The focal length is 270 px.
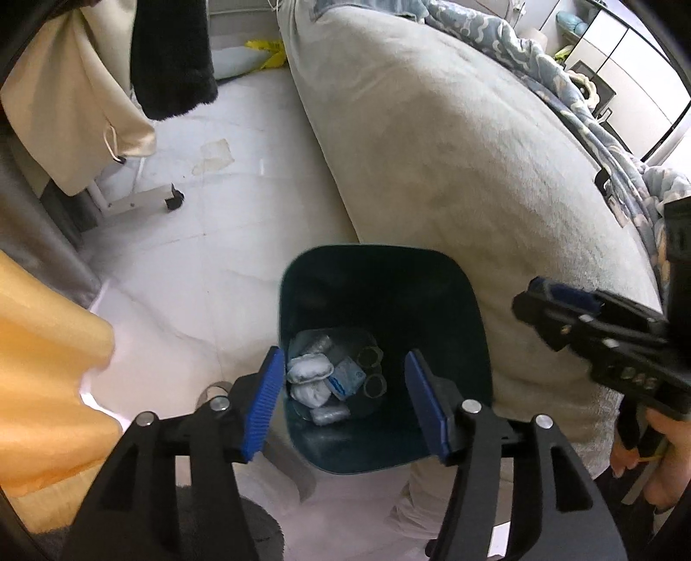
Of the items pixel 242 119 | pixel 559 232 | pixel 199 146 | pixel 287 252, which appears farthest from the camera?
pixel 242 119

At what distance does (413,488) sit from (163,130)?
1.138m

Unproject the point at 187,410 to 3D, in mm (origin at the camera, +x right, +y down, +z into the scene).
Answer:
(-292, 233, 396)

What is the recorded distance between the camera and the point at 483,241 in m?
0.243

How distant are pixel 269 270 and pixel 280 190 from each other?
0.225 metres

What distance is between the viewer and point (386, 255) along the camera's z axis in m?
0.287

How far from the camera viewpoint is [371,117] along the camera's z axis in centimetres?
38.2

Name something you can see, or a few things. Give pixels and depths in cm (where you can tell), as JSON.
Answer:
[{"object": "grey plush cover", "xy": [453, 151], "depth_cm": 25.7}, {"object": "patterned blue quilt", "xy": [561, 86]}, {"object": "blue-and-white wrapper", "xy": [345, 377], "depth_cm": 45.5}]

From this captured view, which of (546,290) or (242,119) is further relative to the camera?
(242,119)

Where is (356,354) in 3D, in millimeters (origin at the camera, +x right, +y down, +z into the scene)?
(25, 131, 493)

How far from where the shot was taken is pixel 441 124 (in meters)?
0.265

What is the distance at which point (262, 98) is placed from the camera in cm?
79.3

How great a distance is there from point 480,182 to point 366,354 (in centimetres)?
36.9

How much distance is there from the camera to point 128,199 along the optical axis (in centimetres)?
45.6

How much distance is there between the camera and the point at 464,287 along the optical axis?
0.280 m

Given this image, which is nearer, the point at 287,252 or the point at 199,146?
the point at 287,252

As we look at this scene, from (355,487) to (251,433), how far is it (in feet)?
1.609

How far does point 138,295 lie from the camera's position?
0.443 metres
